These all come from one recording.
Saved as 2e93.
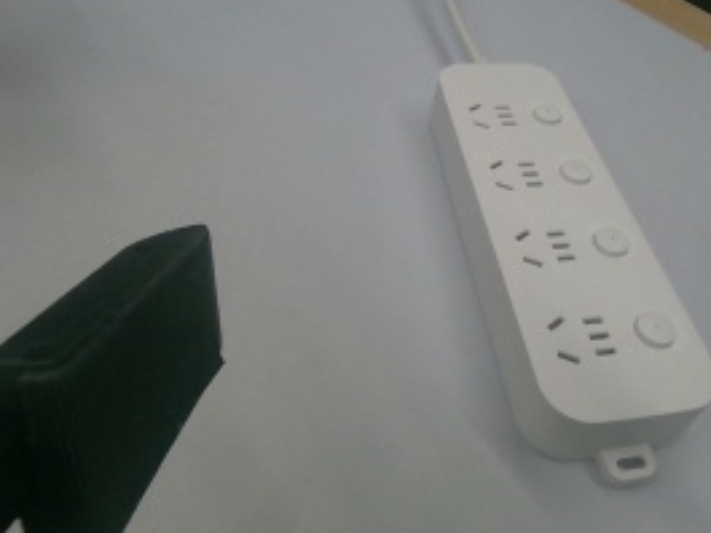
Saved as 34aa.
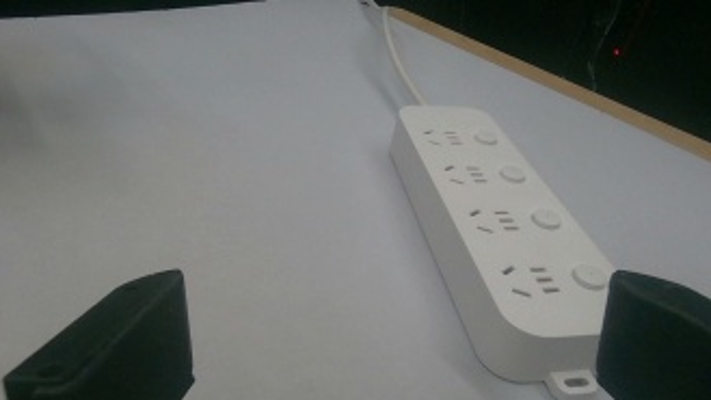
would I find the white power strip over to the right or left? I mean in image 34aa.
Right.
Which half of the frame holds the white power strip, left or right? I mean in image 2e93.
Right.
